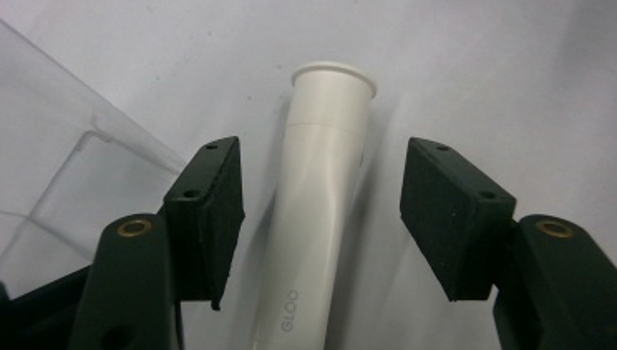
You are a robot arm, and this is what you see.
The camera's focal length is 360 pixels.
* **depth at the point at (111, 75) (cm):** 14
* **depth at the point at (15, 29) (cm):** 15
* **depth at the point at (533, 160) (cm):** 12
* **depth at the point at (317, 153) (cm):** 10
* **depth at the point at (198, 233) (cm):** 7
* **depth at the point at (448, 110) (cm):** 12
